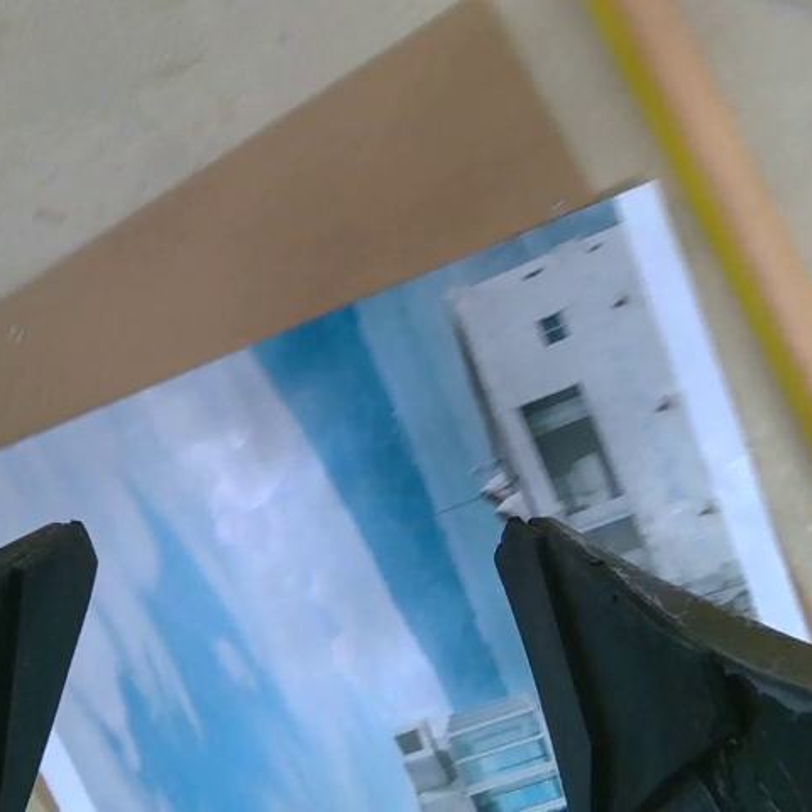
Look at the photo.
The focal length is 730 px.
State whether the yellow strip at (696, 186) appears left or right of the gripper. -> right
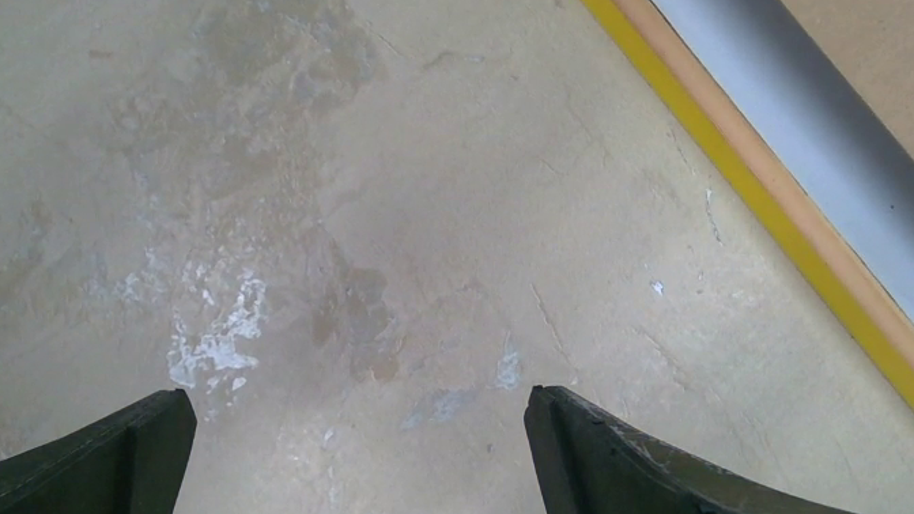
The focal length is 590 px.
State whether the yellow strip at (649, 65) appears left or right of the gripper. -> right
